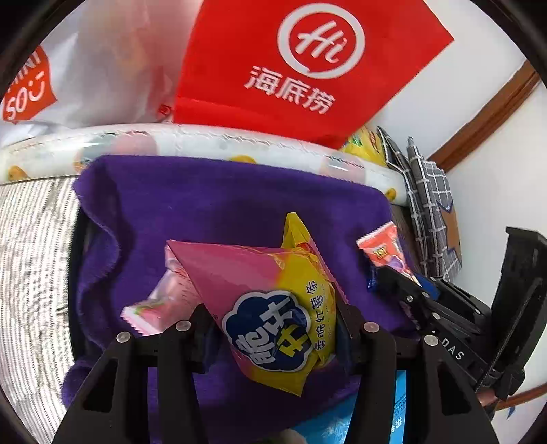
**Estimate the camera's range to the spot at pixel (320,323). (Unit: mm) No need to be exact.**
approximately 80 mm

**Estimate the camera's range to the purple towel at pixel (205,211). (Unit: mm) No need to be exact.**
approximately 173 mm

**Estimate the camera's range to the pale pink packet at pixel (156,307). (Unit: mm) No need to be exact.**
approximately 102 mm

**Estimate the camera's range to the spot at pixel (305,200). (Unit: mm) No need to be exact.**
approximately 225 mm

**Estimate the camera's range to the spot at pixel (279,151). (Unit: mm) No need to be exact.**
approximately 192 mm

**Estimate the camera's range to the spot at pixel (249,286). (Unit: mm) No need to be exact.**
approximately 76 mm

